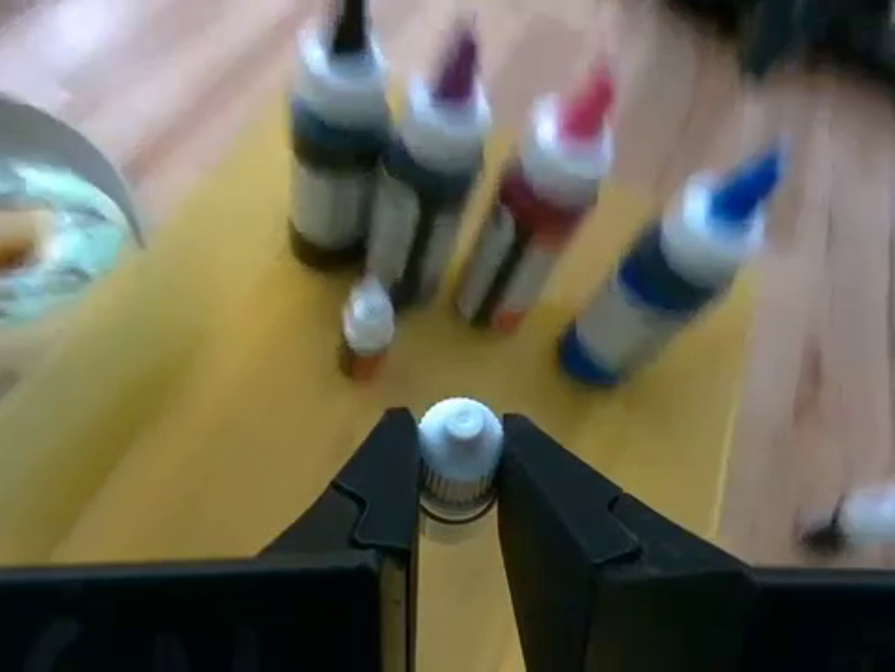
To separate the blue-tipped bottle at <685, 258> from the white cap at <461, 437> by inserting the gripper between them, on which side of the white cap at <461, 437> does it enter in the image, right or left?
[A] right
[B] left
[A] right
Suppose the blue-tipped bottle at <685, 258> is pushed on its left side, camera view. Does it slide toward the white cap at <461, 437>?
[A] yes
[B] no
[B] no
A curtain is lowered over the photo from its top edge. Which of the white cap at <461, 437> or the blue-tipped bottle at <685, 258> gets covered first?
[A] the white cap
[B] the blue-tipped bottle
[B] the blue-tipped bottle
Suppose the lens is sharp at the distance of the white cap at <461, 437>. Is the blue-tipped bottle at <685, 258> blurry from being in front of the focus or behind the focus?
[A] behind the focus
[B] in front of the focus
[A] behind the focus
